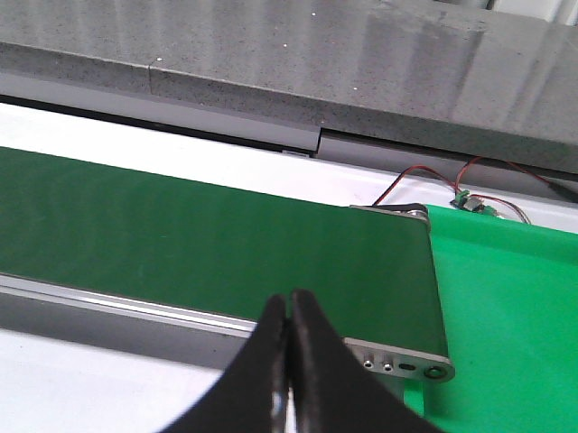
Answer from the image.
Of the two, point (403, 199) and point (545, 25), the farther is point (545, 25).
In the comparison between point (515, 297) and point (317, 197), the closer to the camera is point (515, 297).
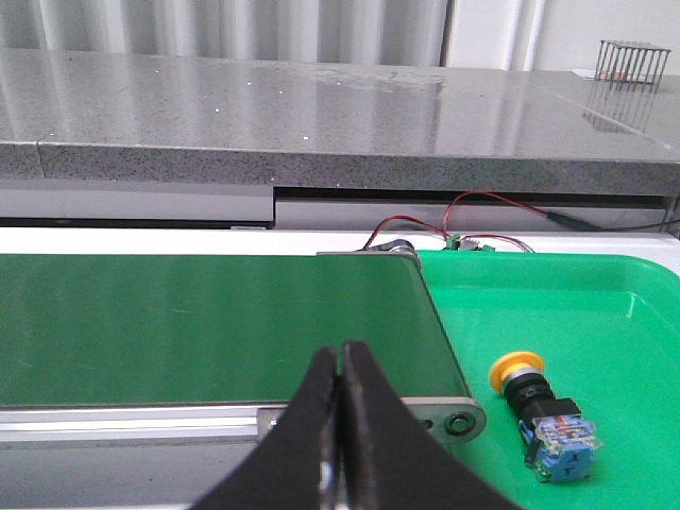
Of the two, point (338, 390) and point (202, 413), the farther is point (202, 413).
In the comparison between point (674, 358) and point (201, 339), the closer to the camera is point (201, 339).
